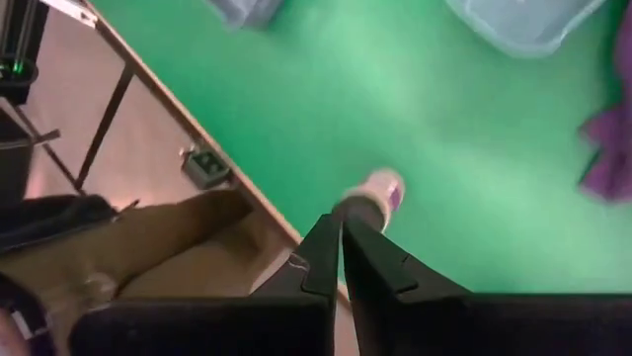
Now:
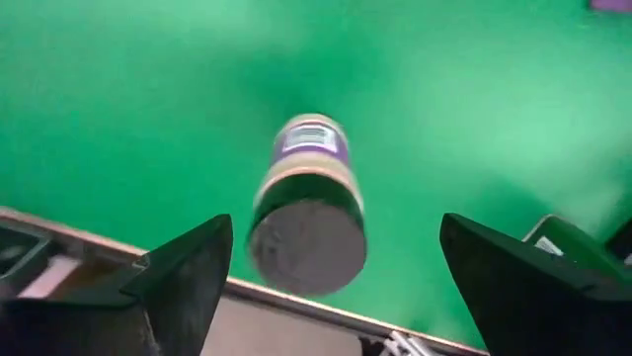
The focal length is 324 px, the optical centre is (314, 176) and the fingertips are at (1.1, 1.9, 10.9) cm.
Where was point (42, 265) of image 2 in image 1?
[219, 181]
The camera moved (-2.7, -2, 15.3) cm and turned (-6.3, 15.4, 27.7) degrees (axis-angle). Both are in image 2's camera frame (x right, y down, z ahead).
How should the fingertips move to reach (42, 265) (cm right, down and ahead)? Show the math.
In image 1: (219, 181)
Lens distortion: small
With the camera's turn undone = (219, 181) rotated by (6.3, -15.4, -27.7) degrees = (124, 216)
Disparity in x = 124 - 42 = 82 px
Pixels from centre = 124 - 314 = -190 px
Depth = (focal length × move right - pixels from centre × move ahead) / disparity = (324 × (-2.7) - (-190) × 15.3) / 82 = (-874.8 - (-2907)) / 82 = 2032.2 / 82 = 24.8 cm
Right of the camera ≈ -21.1 cm
Down from the camera ≈ 6.9 cm
Offset = (right, down, depth) - fingertips = (-21.1, 6.9, 24.8) - (1.1, 1.9, 10.9) = (-22.2, 5.0, 13.9) cm
Between the fingers? no
